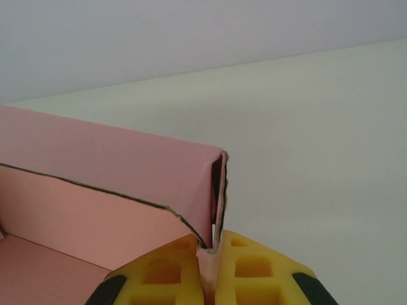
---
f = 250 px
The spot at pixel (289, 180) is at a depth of 0.33 meters.
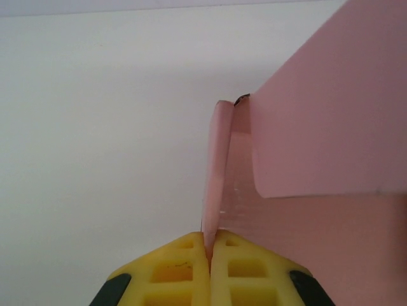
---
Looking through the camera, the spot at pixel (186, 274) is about 0.07 meters away.
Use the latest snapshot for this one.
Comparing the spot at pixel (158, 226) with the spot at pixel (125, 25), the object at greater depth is the spot at pixel (125, 25).
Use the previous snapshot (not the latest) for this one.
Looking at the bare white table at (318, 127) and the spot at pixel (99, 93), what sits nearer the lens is the bare white table at (318, 127).
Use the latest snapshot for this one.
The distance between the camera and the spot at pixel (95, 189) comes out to 0.27 meters.
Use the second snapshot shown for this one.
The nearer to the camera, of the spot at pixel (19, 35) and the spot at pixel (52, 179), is the spot at pixel (52, 179).
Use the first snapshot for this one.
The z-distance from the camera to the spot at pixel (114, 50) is 0.47 meters.
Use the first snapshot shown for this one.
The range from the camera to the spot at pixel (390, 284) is 0.25 meters.
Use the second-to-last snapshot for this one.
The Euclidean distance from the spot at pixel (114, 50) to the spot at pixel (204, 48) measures 0.17 meters.
